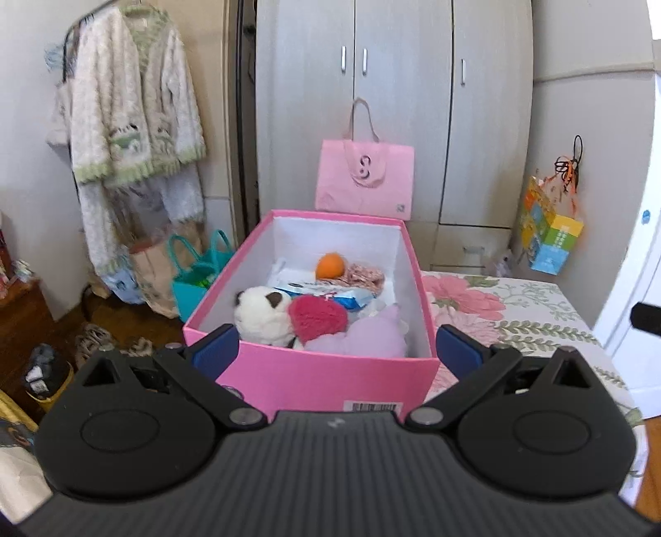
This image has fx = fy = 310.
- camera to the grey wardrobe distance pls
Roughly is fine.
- ~38 inches
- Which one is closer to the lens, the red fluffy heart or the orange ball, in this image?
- the red fluffy heart
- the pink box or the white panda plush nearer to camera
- the pink box
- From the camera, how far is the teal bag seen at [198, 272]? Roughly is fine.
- ~43 inches
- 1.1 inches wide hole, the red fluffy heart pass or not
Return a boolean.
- false
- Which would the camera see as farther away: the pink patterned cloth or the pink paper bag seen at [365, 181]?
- the pink paper bag
